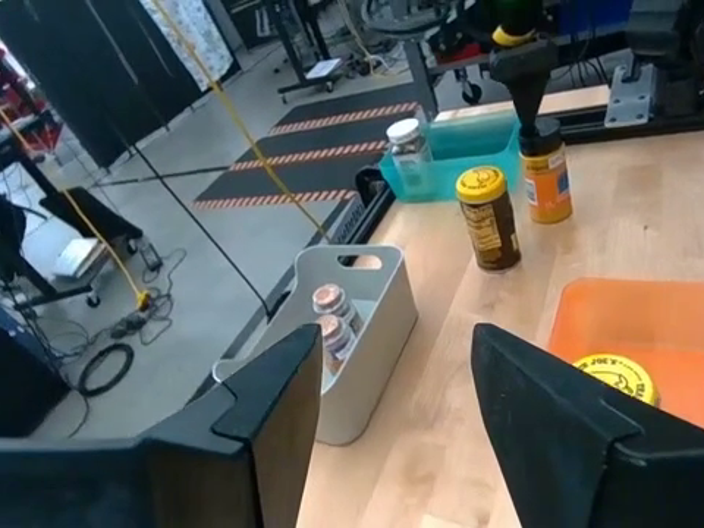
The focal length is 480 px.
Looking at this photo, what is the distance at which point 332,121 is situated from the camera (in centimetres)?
363.0

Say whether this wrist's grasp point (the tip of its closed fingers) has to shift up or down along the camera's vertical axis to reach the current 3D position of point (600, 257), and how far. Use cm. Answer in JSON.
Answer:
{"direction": "up", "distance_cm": 2.7}

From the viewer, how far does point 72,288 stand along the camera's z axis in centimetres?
277.8

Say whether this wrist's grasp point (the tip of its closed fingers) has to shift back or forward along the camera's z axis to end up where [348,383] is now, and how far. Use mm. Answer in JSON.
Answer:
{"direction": "forward", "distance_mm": 288}

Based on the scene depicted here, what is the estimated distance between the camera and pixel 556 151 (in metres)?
0.503

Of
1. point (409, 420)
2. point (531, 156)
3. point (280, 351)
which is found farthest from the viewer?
point (531, 156)

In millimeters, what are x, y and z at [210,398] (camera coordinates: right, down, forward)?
(-21, 20, 70)

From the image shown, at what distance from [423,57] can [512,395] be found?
8.290 feet

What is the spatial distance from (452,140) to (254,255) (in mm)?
1885

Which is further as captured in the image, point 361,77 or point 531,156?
point 361,77

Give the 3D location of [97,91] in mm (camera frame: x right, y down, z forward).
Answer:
(-2558, -1731, 4761)

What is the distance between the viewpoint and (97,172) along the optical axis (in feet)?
15.671

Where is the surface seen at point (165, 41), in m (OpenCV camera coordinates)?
(-2.115, -2.511, 5.365)

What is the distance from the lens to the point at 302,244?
94.82 inches

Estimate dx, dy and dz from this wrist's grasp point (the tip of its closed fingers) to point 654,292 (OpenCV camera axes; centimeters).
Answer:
(21.9, 0.2, 24.7)

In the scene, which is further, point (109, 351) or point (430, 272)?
point (109, 351)

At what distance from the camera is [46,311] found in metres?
2.899

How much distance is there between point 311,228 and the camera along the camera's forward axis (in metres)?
2.495

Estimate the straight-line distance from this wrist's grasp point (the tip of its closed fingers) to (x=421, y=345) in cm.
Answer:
38.4

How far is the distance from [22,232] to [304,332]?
131.36 inches

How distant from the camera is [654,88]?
0.603 meters

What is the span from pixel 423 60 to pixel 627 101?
1893 millimetres

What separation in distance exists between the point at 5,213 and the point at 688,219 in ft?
10.732

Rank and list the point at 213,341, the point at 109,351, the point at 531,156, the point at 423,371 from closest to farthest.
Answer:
the point at 423,371, the point at 531,156, the point at 213,341, the point at 109,351

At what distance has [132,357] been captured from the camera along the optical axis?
2207mm

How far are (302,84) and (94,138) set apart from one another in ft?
7.265

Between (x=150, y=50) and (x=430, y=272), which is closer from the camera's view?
(x=430, y=272)
